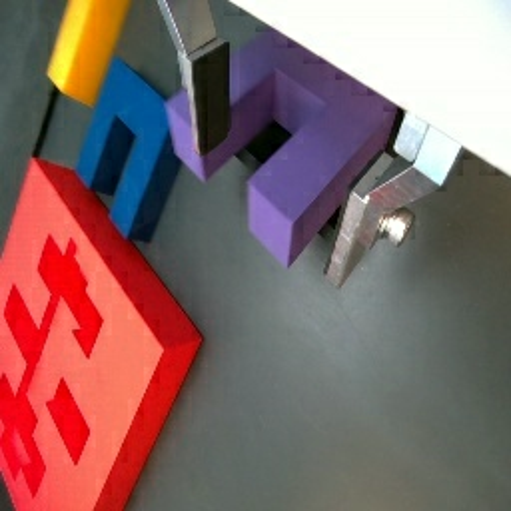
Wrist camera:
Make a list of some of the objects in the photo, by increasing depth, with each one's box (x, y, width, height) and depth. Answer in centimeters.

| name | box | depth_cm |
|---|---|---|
| red square board | [0, 160, 202, 351] | 27.0 |
| yellow block | [48, 0, 84, 106] | 32.9 |
| blue U-shaped block | [76, 58, 104, 184] | 33.9 |

